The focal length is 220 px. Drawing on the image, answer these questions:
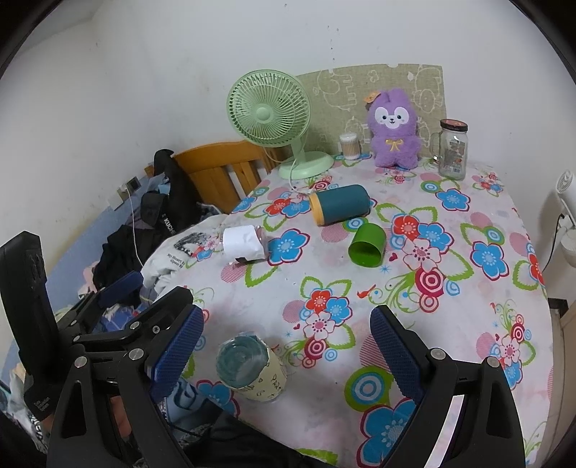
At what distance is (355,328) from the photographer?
25.7cm

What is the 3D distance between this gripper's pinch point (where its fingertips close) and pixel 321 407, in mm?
161

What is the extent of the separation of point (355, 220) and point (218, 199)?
832mm

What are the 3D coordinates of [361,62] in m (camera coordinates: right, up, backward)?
(0.205, 0.505, -0.424)

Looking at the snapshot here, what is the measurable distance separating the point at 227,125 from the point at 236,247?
2.090 feet

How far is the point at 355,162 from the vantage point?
1.962 ft

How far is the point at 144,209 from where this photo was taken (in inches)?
38.22

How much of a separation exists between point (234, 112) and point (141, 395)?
23.53 inches

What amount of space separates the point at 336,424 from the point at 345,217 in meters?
0.342

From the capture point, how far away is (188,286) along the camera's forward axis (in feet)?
1.337

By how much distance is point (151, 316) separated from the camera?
0.114 meters

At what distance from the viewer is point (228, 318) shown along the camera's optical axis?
0.328 metres

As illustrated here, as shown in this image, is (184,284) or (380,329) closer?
(380,329)

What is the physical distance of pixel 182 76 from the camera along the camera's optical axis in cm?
63.9

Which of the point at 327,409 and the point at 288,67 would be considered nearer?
the point at 327,409

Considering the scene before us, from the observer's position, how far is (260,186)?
64.2 cm

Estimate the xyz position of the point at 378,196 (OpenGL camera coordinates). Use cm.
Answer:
(20.0, 10.9, -44.5)

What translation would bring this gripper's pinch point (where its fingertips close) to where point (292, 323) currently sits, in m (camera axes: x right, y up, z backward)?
(0.007, -0.069, -0.161)

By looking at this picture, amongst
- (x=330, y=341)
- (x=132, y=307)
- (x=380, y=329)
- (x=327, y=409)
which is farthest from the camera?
(x=132, y=307)

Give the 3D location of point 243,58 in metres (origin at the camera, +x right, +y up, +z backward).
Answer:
(-0.143, 0.625, -0.530)

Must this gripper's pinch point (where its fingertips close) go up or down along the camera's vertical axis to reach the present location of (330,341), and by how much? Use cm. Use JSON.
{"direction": "down", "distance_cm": 8.3}

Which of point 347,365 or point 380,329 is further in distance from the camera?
point 347,365

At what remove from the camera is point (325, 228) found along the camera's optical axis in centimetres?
41.5

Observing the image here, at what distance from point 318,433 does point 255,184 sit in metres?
0.863

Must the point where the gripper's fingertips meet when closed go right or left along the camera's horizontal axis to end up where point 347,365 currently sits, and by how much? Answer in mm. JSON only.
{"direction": "right", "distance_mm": 70}

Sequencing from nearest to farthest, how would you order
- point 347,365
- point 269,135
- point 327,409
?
point 327,409, point 347,365, point 269,135

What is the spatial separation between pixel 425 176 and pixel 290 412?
0.555 m
